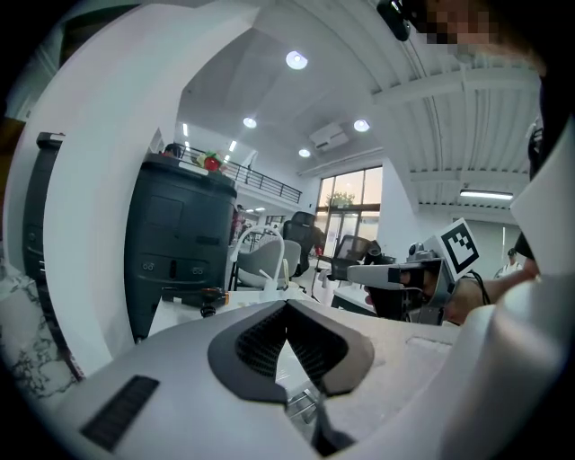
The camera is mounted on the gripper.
(1) I'm wondering how far point (365,137) is from the hair dryer near (194,295). No need to be exact.
Solution: about 651 centimeters
(2) Looking at this photo, would you say the hair dryer near (194,295) is nearer to the camera than point (263,123)? True or false?
Solution: true
(3) Any idea how far point (263,123) is from point (331,155)? No need to be exact.
Solution: about 338 centimeters
(4) Point (375,278) is how far from the camera? No need to be exact.
Solution: about 15 centimeters
(5) Does point (324,274) appear deeper in the image than point (229,109)? True or false?
Solution: false
(6) What's the straight distance from point (229,109) over to point (324,274)? No need to be exact.
Solution: about 597 centimeters
(7) Could you check if point (331,155) is closer to the camera than 400 centimeters? True or false?
Solution: false
